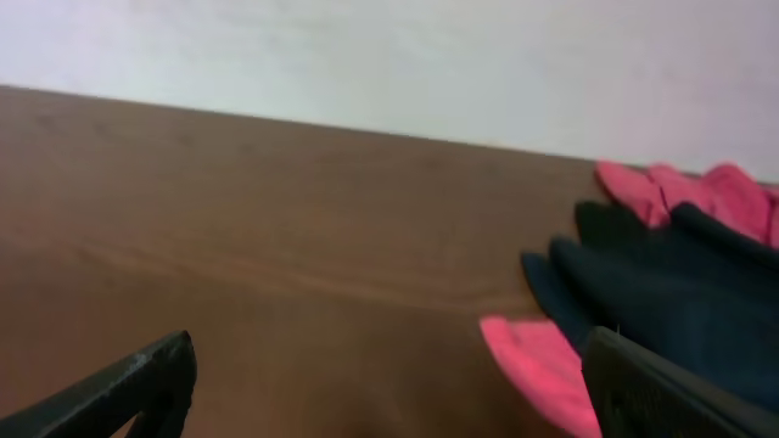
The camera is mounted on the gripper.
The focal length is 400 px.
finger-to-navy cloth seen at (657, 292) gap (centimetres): 27.0
